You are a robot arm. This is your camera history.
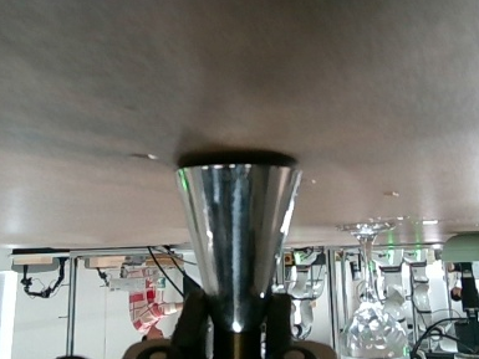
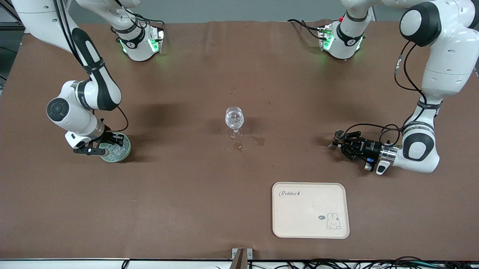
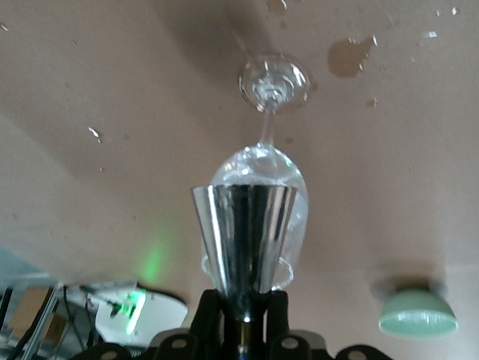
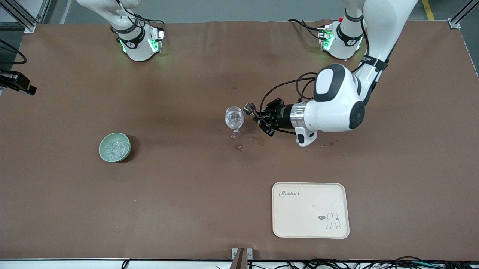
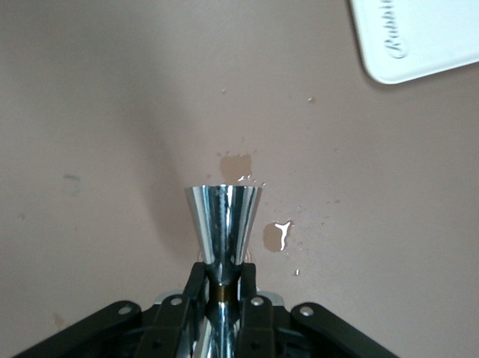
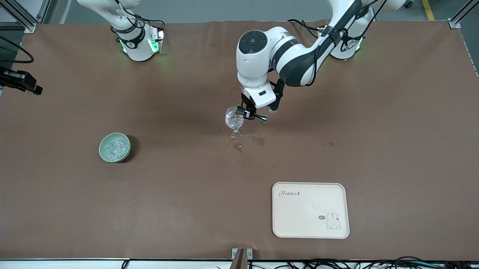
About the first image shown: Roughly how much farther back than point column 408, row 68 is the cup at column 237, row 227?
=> The cup at column 237, row 227 sits deeper in the scene than point column 408, row 68, by 0.061 m.
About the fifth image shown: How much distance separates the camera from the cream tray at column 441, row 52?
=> From the lens, the cream tray at column 441, row 52 is about 0.360 m away.
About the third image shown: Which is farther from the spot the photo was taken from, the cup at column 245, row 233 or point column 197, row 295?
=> Seen from the camera, of the cup at column 245, row 233 and point column 197, row 295 the further one is point column 197, row 295.
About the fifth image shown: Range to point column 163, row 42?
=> Point column 163, row 42 is at a depth of 0.340 m.
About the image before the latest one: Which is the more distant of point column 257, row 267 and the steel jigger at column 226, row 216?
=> Comparing how far point column 257, row 267 and the steel jigger at column 226, row 216 are from the camera, the farther is point column 257, row 267.
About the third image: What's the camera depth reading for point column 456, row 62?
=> Point column 456, row 62 appears at a camera distance of 0.330 m.
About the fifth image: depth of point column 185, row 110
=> Point column 185, row 110 lies at roughly 0.350 m from the camera.
